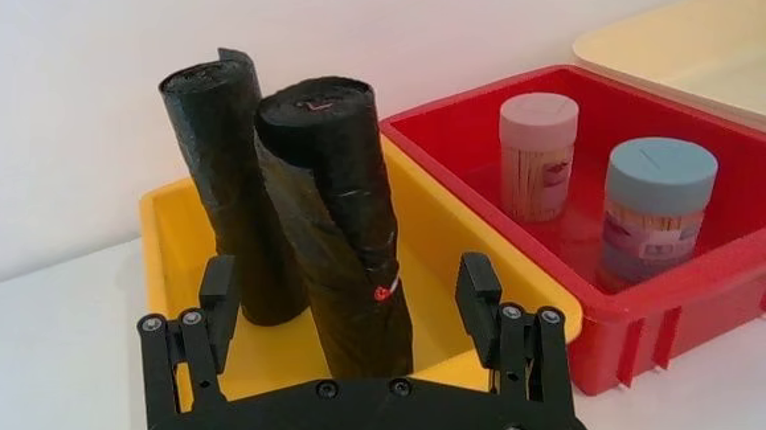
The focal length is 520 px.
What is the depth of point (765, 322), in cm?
30.7
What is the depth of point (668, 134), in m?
0.384
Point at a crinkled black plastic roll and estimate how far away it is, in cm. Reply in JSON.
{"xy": [217, 168], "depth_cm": 27.7}
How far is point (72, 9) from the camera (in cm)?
34.1
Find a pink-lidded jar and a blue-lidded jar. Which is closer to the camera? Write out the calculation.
Pink-lidded jar: at (540, 156), depth ~ 37.1 cm
Blue-lidded jar: at (656, 208), depth ~ 28.4 cm
Compare the depths: 28.4 < 37.1
Closer to the camera: blue-lidded jar
